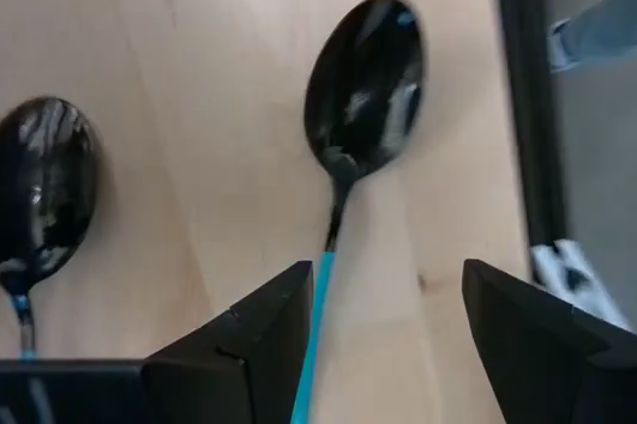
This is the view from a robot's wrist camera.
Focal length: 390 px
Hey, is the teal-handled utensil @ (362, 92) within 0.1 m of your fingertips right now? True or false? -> true
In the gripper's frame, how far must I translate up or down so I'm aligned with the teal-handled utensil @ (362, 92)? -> 0.048 m up
